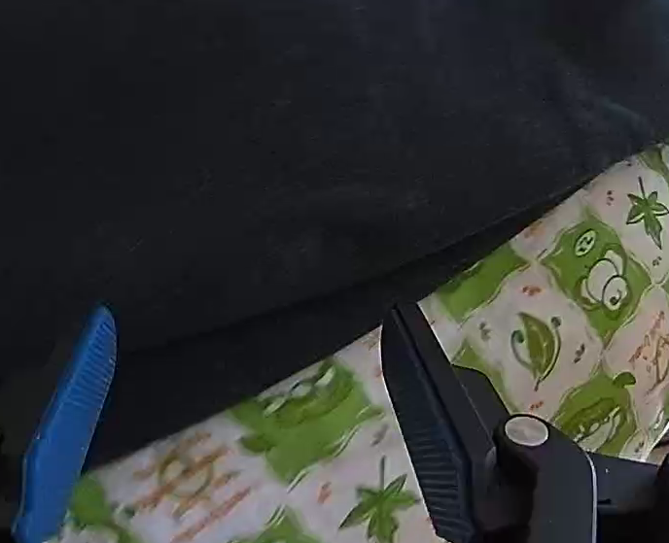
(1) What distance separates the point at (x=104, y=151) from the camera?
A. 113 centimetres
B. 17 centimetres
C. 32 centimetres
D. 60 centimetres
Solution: B
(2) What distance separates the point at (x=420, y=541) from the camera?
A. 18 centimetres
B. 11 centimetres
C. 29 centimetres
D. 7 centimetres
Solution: A
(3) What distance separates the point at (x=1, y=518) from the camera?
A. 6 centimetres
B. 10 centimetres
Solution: A
